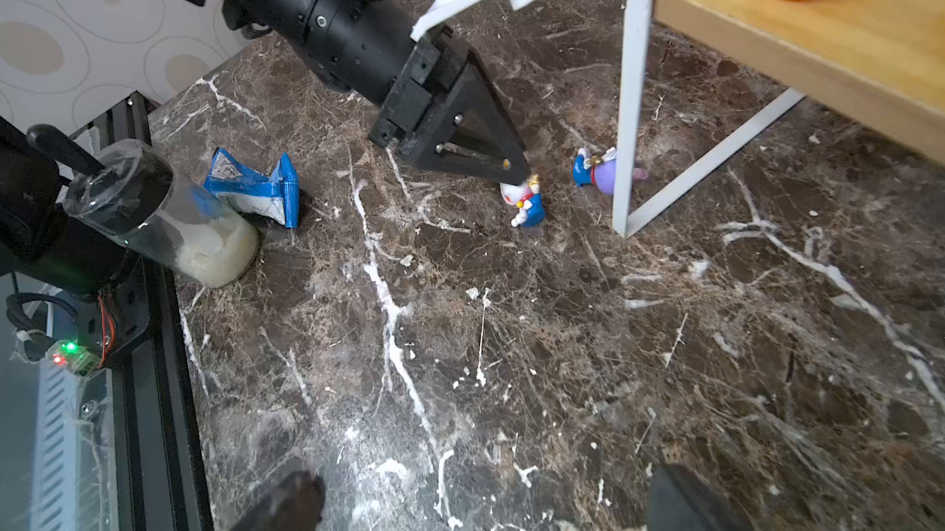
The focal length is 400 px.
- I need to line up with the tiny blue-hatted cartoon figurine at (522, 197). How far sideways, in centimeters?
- 2.3 centimeters to the right
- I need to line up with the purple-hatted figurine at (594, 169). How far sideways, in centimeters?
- 7.4 centimeters to the right
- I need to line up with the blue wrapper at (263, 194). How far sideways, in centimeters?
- 19.8 centimeters to the left
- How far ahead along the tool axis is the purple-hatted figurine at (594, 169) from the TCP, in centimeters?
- Approximately 21.9 centimeters
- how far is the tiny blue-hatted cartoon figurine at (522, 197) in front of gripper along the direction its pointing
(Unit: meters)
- Approximately 0.214 meters
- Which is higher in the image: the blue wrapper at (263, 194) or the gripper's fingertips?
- The blue wrapper at (263, 194)
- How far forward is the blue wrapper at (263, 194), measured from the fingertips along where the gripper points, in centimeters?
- Approximately 27.2 centimeters
